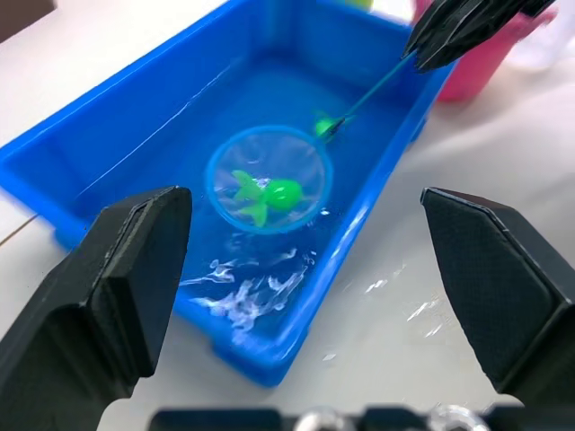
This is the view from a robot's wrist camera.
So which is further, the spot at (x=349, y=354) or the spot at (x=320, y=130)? spot at (x=320, y=130)
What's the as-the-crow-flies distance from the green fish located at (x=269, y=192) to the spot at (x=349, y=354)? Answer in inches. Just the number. 4.6
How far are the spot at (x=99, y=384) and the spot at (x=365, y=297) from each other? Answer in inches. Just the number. 8.2
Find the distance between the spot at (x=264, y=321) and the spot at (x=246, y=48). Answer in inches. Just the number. 10.4
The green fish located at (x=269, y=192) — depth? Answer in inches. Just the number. 9.2
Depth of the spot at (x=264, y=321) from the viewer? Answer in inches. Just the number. 8.6
